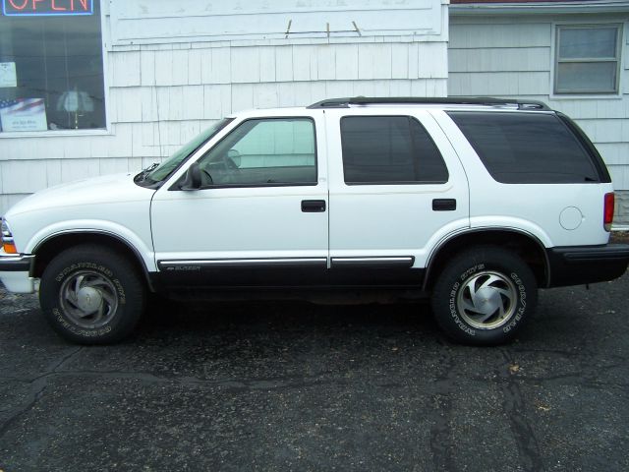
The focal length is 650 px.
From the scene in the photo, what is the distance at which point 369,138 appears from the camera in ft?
15.5

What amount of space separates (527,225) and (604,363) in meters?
1.11

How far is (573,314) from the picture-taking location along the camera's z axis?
5742 mm

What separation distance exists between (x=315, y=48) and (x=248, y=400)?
4865mm

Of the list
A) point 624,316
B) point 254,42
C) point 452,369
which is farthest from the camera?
point 254,42

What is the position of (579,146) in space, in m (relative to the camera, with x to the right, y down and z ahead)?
(1.94, -0.66, 4.75)

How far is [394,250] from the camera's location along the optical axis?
4648 mm

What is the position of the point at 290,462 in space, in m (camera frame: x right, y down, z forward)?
(-0.12, 1.15, 3.29)

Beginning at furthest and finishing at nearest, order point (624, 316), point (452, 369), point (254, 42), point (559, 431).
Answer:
point (254, 42)
point (624, 316)
point (452, 369)
point (559, 431)

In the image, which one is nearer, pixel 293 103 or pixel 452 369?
pixel 452 369

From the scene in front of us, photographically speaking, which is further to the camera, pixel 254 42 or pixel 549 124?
pixel 254 42

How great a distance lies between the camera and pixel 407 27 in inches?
297

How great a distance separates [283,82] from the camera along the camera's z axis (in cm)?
769

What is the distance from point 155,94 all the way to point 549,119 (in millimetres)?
4770

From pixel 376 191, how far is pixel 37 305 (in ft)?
11.7

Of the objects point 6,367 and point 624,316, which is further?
point 624,316

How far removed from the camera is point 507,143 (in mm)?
4727

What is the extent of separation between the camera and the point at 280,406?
154 inches

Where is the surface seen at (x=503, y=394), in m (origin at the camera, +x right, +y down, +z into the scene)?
(1.18, 0.99, 4.05)

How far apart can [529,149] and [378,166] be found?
110cm

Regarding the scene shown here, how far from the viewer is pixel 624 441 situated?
3494 mm

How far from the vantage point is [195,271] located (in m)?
4.66

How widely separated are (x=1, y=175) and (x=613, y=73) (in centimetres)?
811
